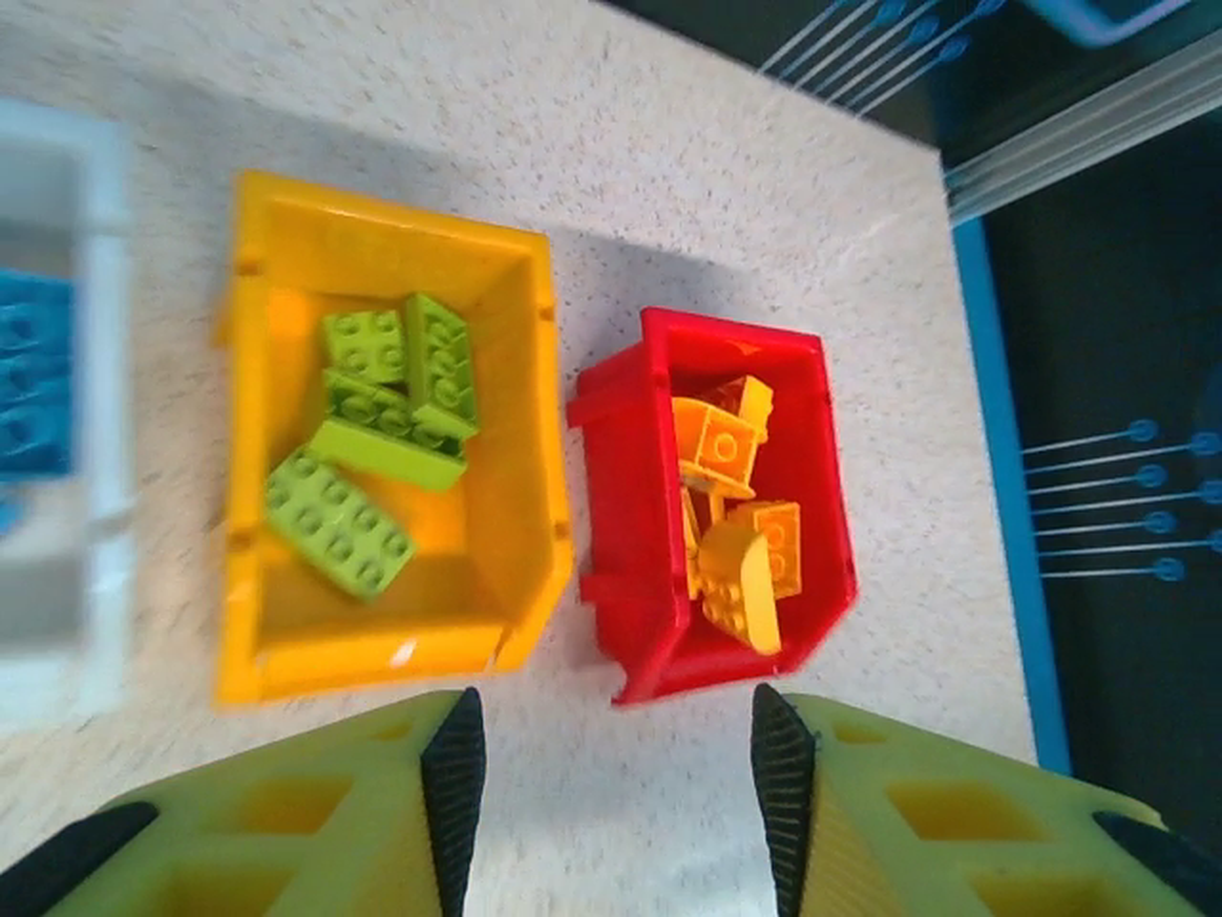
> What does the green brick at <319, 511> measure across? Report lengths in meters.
0.033 meters
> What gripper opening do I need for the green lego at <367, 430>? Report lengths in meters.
0.034 meters
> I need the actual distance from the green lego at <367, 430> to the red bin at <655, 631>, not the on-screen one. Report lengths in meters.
0.147 meters
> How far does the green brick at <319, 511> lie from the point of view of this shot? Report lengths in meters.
0.291 meters
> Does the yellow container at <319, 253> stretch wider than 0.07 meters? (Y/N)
Y
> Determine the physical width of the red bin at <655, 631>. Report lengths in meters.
0.129 meters
